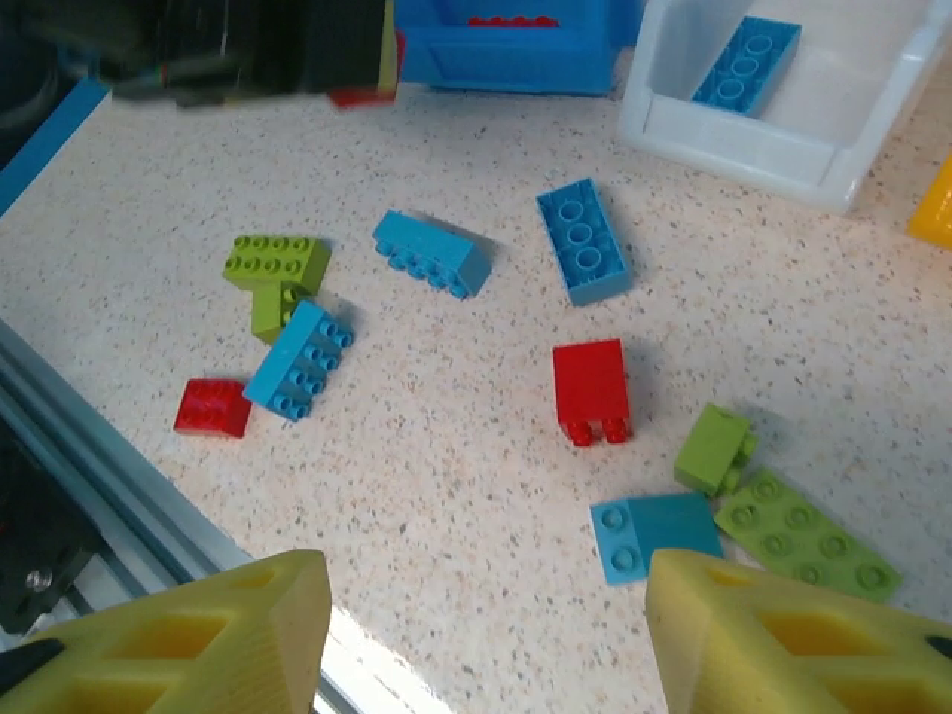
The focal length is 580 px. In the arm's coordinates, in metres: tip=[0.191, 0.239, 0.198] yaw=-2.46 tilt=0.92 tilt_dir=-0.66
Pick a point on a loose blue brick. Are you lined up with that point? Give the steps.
Loose blue brick: at (585, 241)
Where the gripper would land if lowered vertically: (610, 610)
Error right in the picture ≈ 0.009 m, ignoring height (the point only appears left of the landing spot because of the viewpoint)
Error up in the picture ≈ 0.176 m
Picture right, in the arm's axes = (cos(yaw), sin(yaw)) = (cos(-2.46), sin(-2.46)) = (-0.777, -0.630)
Picture up, in the arm's axes = (-sin(yaw), cos(yaw)) = (0.630, -0.777)
Move = error right * picture right + error up * picture up = 0.009 * (-0.777, -0.630) + 0.176 * (0.630, -0.777) = (0.104, -0.142) m
Target = tip + move = (0.191, 0.239) + (0.104, -0.142) = (0.295, 0.097) m
Distance to move = sqrt(0.104^2 + (-0.142)^2) = 0.176 m
Lined up (within 0.02 m)? 0.176 >= 0.02, so no
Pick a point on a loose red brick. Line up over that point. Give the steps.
Loose red brick: at (592, 388)
Where the gripper would land if lowered vertically: (610, 610)
Error right in the picture ≈ 0.005 m, ignoring height (the point only appears left of the landing spot because of the viewpoint)
Error up in the picture ≈ 0.091 m
Picture right, in the arm's axes = (cos(yaw), sin(yaw)) = (cos(-2.46), sin(-2.46)) = (-0.777, -0.630)
Picture up, in the arm's axes = (-sin(yaw), cos(yaw)) = (0.630, -0.777)
Move = error right * picture right + error up * picture up = 0.005 * (-0.777, -0.630) + 0.091 * (0.630, -0.777) = (0.053, -0.074) m
Target = tip + move = (0.191, 0.239) + (0.053, -0.074) = (0.244, 0.165) m
Distance to move = sqrt(0.053^2 + (-0.074)^2) = 0.091 m
Lined up to begin with (within 0.02 m)? 0.091 >= 0.02, so no
